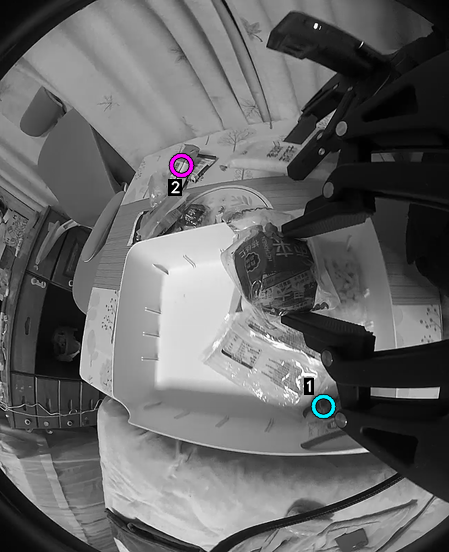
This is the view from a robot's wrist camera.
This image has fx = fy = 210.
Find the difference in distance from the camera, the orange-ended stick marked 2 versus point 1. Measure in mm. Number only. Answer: 200
